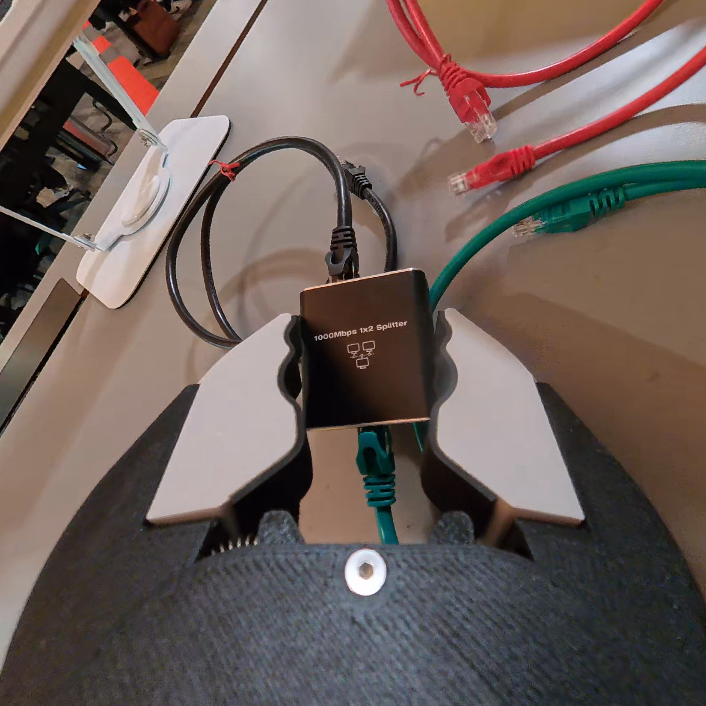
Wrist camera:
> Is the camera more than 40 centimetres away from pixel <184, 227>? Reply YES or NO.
NO
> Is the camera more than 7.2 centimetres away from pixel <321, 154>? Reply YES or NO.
YES
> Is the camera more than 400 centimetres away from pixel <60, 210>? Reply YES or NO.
NO
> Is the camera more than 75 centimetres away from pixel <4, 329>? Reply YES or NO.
YES
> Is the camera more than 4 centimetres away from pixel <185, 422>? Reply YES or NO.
YES
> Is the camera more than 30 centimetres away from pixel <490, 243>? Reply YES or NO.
NO
